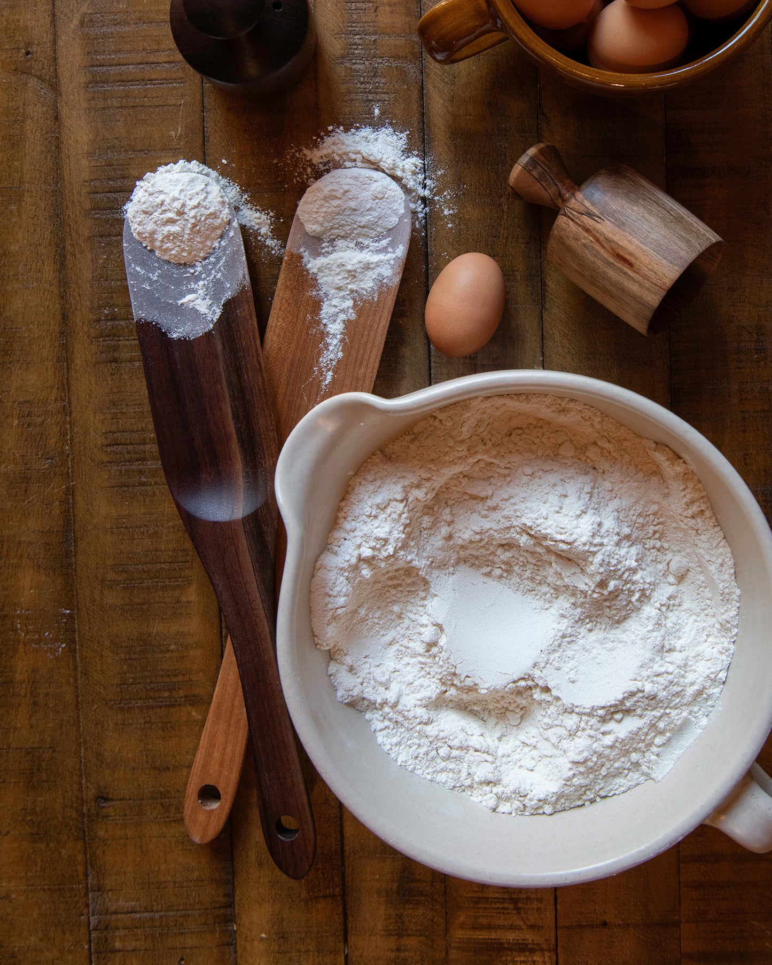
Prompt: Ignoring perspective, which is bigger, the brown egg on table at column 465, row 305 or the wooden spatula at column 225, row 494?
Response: The wooden spatula

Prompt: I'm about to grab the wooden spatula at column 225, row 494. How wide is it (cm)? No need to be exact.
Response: 5 centimeters

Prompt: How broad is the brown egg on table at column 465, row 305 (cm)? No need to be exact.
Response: 4 centimeters

